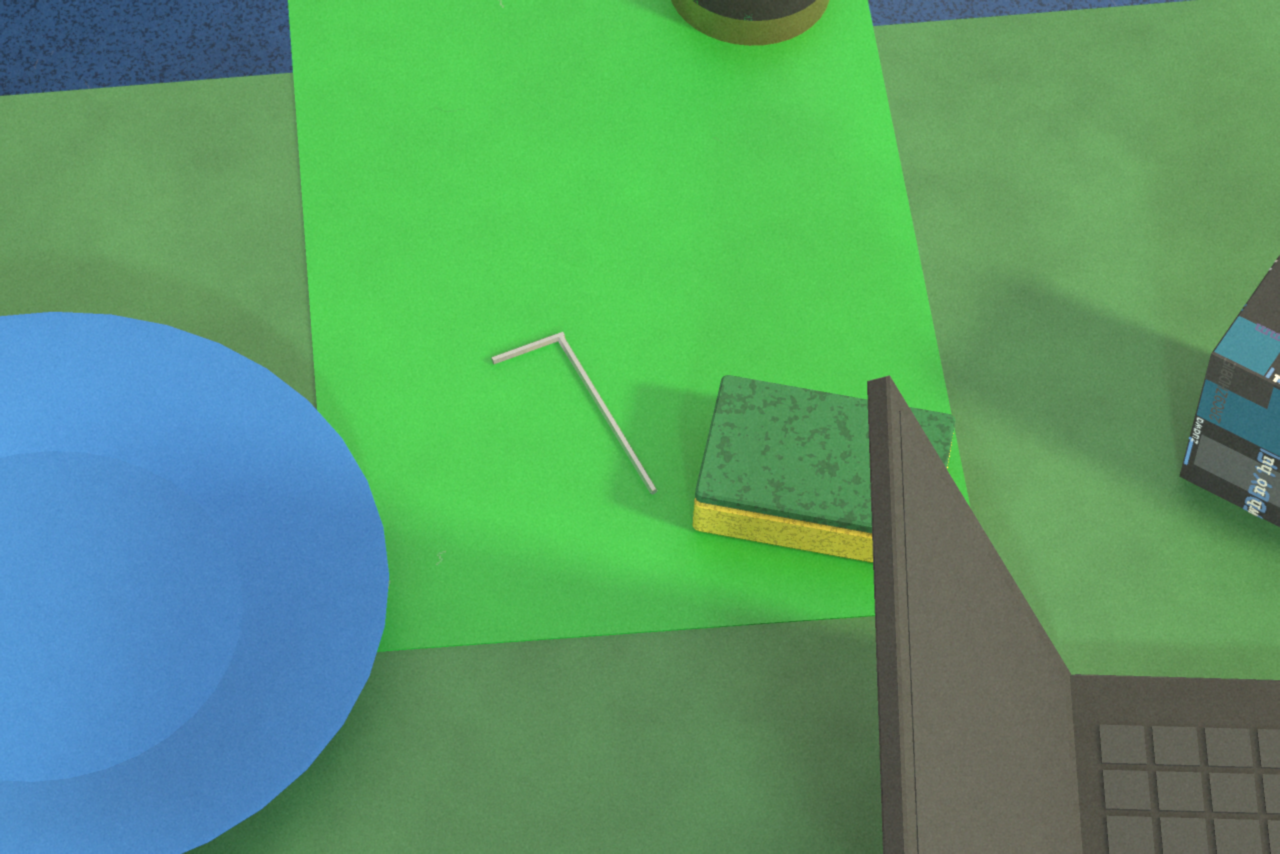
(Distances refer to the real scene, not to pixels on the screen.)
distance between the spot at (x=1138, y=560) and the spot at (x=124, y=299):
0.41 meters.
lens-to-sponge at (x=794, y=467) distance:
1.35 meters.
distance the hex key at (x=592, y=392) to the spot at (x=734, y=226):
0.10 meters.
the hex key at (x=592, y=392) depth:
1.40 meters.
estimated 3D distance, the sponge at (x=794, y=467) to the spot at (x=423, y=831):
0.20 meters.
